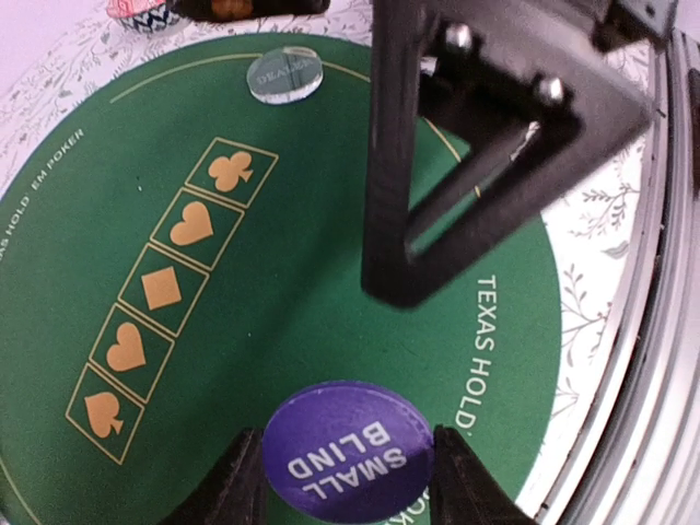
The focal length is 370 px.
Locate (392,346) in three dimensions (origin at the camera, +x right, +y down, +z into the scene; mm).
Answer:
(24, 47, 192)

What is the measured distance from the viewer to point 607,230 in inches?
8.26

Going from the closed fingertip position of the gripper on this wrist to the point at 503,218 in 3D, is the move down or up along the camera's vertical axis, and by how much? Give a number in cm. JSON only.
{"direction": "up", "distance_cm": 6.0}

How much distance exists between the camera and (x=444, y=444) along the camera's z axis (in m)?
0.080

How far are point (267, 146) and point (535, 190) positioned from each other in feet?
0.678

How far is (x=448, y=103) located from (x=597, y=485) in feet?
0.725

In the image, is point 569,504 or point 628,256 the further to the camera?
point 628,256

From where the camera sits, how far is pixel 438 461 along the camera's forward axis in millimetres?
73

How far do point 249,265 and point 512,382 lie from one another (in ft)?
0.533

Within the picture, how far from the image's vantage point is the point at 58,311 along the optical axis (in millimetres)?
210

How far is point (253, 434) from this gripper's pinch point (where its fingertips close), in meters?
0.027

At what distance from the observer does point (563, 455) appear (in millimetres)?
163

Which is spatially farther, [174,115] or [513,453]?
[174,115]

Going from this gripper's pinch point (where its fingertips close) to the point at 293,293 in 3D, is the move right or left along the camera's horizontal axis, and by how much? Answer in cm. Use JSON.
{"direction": "left", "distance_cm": 3.0}

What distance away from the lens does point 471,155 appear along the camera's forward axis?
5.47 inches

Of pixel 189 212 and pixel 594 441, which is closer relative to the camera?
pixel 594 441

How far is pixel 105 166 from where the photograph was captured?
0.827ft

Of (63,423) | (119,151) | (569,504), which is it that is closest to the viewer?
(569,504)

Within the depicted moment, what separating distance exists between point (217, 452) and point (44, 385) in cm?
14.3

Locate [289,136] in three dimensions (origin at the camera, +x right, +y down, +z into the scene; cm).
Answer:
(-4.0, -8.4, 24.6)

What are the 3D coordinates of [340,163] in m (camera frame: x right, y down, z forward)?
(-0.004, -0.061, 0.235)

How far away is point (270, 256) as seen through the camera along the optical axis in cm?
21.5

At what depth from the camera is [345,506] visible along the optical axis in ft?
0.286

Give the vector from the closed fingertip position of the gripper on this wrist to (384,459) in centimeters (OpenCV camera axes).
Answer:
(0.9, -0.1, -1.0)

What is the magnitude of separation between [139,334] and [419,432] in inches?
7.38

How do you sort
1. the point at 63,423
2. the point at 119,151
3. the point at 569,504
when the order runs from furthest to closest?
the point at 119,151 → the point at 63,423 → the point at 569,504

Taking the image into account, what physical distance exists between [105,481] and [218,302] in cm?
14.0
